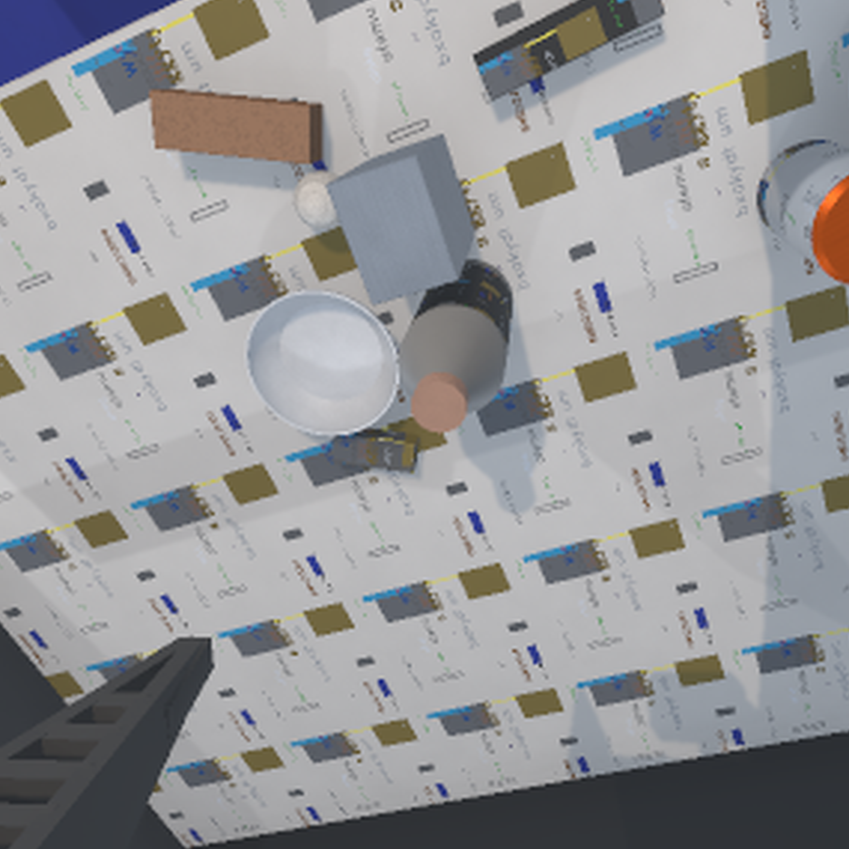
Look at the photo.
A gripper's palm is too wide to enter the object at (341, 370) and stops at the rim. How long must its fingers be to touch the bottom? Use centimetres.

2.6 centimeters

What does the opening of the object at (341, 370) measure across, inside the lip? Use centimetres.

11.3 centimeters

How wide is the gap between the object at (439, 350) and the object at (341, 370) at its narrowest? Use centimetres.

2.5 centimeters

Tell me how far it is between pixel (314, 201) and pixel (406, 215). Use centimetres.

11.4 centimeters

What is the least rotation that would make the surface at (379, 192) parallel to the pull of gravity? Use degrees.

90°

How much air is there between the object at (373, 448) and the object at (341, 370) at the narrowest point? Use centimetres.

1.2 centimeters

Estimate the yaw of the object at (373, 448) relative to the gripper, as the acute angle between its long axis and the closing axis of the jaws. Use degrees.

5°

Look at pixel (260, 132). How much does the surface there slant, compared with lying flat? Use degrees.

0°

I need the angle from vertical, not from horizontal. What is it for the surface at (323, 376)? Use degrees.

90°

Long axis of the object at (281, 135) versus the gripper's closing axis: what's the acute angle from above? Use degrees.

4°

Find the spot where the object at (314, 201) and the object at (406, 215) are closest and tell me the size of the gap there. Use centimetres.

1.9 centimeters

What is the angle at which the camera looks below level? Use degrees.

62°

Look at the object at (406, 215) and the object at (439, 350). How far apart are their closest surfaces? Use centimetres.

1.4 centimeters

